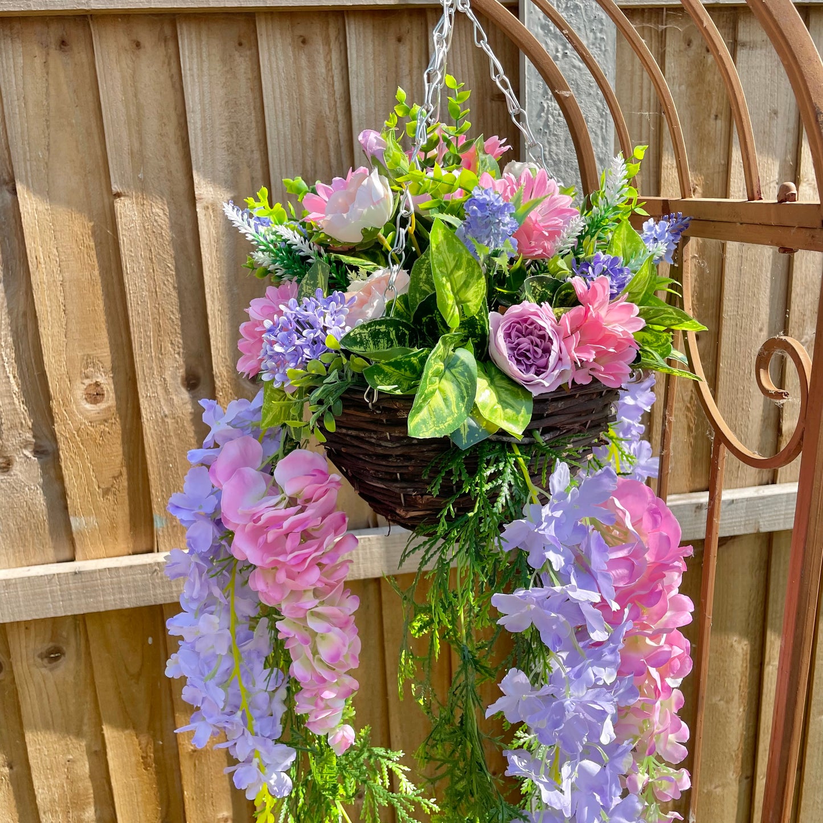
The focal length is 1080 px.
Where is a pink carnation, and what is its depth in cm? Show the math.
Pixel: (601, 333)
Opposite edges: (594, 281), (609, 386)
Size in the image = sqrt((609 - 594)^2 + (386 - 281)^2) = 106 px
Physical size ≈ 10.1 cm
Depth = focal length * physical size / size in the image = 1080 * 10.1 / 106 = 102.9 cm
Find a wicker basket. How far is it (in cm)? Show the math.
Pixel: (410, 459)
Opposite edges: (338, 467), (612, 412)
Size in the image = sqrt((612 - 338)^2 + (467 - 412)^2) = 279 px
Physical size ≈ 27.5 cm
Depth = focal length * physical size / size in the image = 1080 * 27.5 / 279 = 106.5 cm
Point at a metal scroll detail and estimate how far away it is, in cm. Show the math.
Pixel: (762, 384)
Opposite edges: (682, 251), (790, 462)
Size in the image = sqrt((790 - 682)^2 + (462 - 251)^2) = 237 px
Physical size ≈ 26.9 cm
Depth = focal length * physical size / size in the image = 1080 * 26.9 / 237 = 122.6 cm
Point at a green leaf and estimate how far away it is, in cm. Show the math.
Pixel: (455, 275)
Opposite edges: (440, 220), (466, 316)
Size in the image = sqrt((466 - 440)^2 + (316 - 220)^2) = 99 px
Physical size ≈ 9.3 cm
Depth = focal length * physical size / size in the image = 1080 * 9.3 / 99 = 101.5 cm
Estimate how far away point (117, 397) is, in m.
1.634
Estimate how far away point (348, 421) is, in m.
1.057
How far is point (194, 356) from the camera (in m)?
1.644
